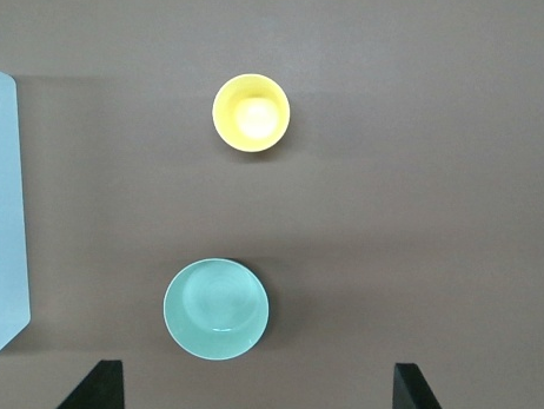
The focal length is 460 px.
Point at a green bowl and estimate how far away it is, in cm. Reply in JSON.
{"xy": [217, 298], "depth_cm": 56.6}
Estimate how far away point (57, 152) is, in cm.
54.0
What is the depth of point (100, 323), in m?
0.568
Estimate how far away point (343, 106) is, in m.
0.537
